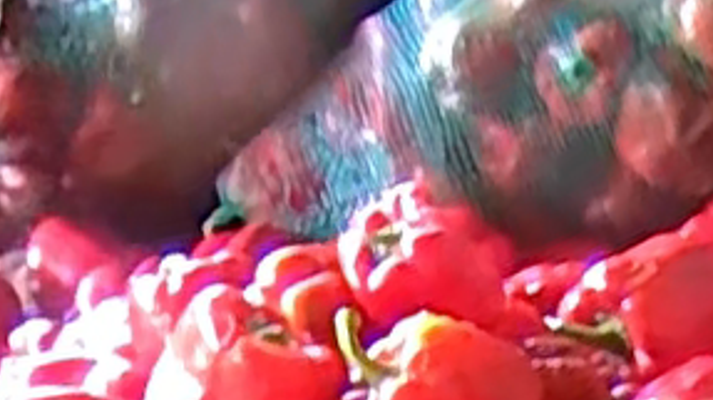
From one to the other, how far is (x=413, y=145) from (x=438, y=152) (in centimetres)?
2.2

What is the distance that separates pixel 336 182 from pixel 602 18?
0.859 feet

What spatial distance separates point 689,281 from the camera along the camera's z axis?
2.850 feet

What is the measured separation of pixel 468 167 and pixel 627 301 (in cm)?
37.1

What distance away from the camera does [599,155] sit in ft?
3.832

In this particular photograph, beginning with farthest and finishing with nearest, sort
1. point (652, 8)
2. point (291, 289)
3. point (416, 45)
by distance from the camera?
point (416, 45)
point (652, 8)
point (291, 289)

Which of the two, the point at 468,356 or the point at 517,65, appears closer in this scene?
the point at 468,356

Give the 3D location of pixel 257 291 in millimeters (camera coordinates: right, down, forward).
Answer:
(-55, 51, 814)

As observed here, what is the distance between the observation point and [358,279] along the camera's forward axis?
31.07 inches

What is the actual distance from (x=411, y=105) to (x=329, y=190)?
98 millimetres

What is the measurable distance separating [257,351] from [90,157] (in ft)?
2.009

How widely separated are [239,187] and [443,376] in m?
0.562

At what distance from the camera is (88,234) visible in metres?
1.287

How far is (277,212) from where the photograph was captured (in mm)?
1223

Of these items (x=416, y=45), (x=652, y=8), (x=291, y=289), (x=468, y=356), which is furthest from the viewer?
(x=416, y=45)

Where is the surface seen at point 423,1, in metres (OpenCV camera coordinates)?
(0.056, -0.165, 1.200)

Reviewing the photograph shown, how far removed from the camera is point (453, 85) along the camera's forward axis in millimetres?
1178

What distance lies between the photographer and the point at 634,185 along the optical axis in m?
1.164

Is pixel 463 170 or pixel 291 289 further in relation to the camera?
pixel 463 170

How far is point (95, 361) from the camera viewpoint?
0.894 meters

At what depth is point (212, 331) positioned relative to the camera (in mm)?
731

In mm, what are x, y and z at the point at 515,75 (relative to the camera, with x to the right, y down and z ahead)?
(128, -100, 1153)
